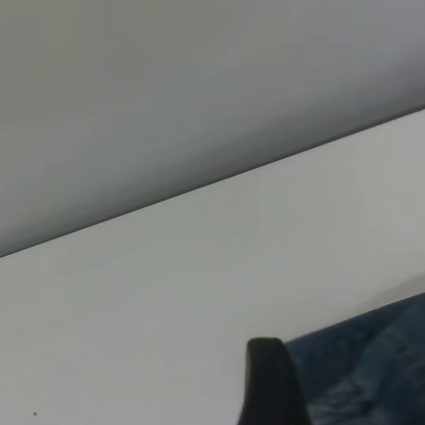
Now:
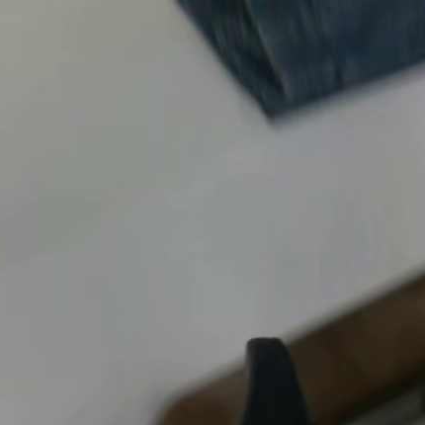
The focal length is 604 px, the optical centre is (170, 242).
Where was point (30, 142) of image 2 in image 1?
out of view
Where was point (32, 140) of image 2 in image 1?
out of view
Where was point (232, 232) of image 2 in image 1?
out of view
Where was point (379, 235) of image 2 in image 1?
out of view
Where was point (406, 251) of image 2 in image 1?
out of view
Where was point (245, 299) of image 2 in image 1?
out of view
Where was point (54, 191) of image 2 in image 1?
out of view
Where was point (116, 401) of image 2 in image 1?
out of view
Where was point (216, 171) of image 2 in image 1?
out of view
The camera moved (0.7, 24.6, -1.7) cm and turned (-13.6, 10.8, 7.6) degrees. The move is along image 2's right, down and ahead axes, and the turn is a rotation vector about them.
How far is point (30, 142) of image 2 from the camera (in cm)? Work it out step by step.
Match in image 1: out of view, so can't triangulate
Depth: about 51.5 cm
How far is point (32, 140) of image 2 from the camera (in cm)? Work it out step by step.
Match in image 1: out of view, so can't triangulate
Depth: about 51.6 cm
